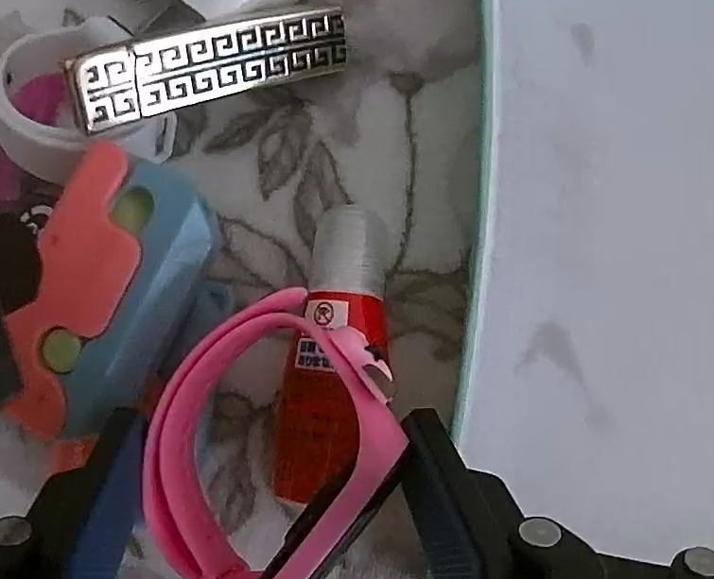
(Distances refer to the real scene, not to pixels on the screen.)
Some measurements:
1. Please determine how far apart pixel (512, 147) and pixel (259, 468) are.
That's roughly 112 mm.
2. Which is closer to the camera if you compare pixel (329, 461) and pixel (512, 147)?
Pixel (329, 461), by the look of it.
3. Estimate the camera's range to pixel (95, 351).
Looks like 119 mm.
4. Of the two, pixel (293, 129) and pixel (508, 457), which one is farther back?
Pixel (293, 129) lies farther out.
